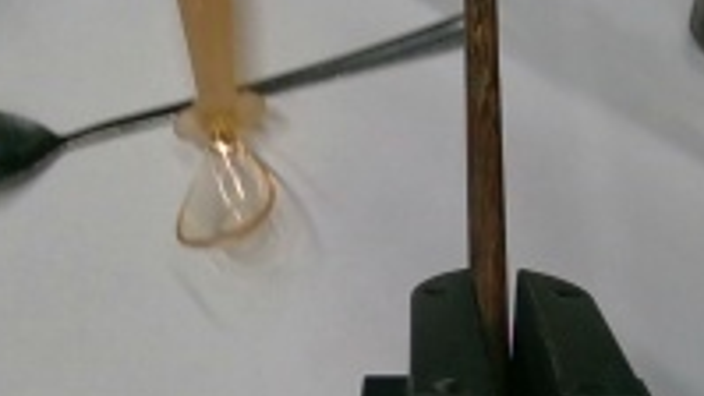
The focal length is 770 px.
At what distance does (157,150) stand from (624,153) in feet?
0.445

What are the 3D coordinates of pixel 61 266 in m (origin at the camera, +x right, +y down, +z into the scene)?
(-0.080, 0.020, 0.221)

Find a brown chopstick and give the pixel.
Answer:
[482,79]

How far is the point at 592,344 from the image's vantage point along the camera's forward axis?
0.082 metres

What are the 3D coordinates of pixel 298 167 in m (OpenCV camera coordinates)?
(-0.015, -0.008, 0.222)

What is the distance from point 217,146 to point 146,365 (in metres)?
0.069

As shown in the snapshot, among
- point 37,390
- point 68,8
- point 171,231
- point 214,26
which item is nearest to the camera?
point 37,390

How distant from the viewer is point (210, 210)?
0.220 m

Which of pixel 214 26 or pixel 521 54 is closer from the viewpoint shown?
pixel 521 54

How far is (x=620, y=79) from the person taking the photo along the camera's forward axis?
0.214 meters

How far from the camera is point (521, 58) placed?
227 mm

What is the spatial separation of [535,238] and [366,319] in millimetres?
47

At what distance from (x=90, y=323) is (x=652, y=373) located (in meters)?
0.142

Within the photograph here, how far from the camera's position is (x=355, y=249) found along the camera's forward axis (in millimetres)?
201

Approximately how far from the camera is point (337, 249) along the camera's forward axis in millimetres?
202

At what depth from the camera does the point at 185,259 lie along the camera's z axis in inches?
8.35

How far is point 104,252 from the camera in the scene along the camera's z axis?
22.0 centimetres

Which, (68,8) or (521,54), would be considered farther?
(68,8)
